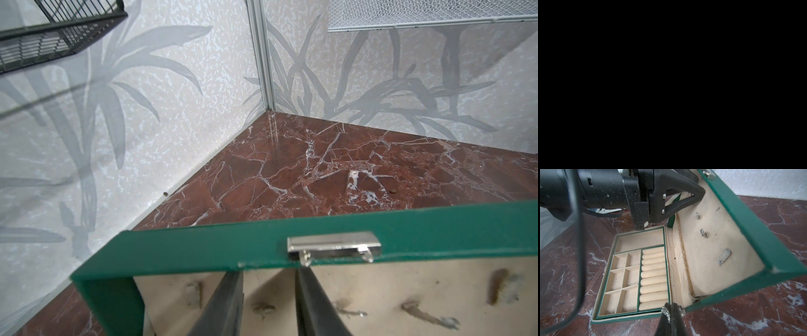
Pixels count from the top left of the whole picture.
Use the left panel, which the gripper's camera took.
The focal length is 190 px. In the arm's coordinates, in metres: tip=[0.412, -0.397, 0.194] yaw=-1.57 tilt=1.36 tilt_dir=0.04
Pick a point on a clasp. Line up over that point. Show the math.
Clasp: pixel (334, 247)
Where the gripper would land: (268, 273)
Offset right in the picture ≈ 0.029 m
Offset up in the picture ≈ -0.006 m (measured parallel to the ground, though from here the point appears above the landing spot)
Picture right, in the arm's axes = (cos(yaw), sin(yaw)) = (cos(-1.57), sin(-1.57)) = (0.001, -1.000)
Picture up, in the arm's axes = (-sin(yaw), cos(yaw)) = (1.000, 0.001)
Move = offset right × picture right + offset up × picture up = 0.029 × (0.001, -1.000) + (-0.006) × (1.000, 0.001) = (-0.006, -0.029) m
Target = tip + move = (0.412, -0.397) + (-0.006, -0.029) = (0.406, -0.426) m
Length of the move = √((-0.006)² + (-0.029)²) = 0.030 m
Already lined up (within 0.02 m)? 0.030 ≥ 0.02, so no
